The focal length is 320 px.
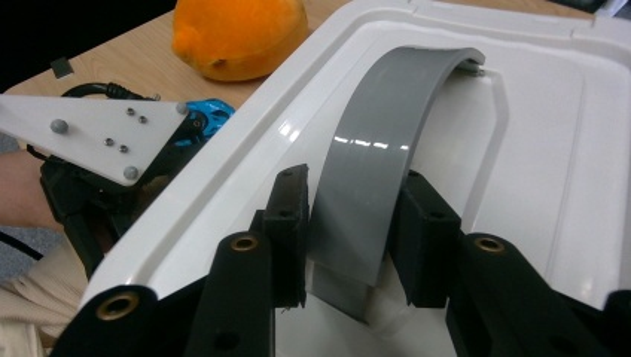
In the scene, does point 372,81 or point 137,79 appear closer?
point 372,81

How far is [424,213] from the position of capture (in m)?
0.074

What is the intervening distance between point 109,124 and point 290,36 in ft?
0.753

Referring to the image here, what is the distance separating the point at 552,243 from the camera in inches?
4.23

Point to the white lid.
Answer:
(549, 149)

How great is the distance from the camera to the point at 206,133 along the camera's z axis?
0.997 feet

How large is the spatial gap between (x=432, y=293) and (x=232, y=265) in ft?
0.157

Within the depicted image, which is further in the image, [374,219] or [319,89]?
[319,89]

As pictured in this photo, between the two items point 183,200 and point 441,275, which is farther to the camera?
point 183,200

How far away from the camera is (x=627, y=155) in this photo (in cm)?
13.6

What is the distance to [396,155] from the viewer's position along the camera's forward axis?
89 millimetres

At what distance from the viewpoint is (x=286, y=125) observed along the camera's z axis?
18.3 centimetres

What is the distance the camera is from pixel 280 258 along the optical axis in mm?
76

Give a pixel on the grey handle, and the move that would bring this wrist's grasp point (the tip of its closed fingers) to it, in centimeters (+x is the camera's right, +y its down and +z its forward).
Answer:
(380, 156), offset (0.9, -1.2, -2.2)

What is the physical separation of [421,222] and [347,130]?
0.037 m

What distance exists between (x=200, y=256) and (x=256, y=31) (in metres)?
0.255

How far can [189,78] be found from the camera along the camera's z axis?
394mm

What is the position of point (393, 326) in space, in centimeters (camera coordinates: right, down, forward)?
(2.4, 4.5, 9.7)

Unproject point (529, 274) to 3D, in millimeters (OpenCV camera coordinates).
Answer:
(41, 18, 62)
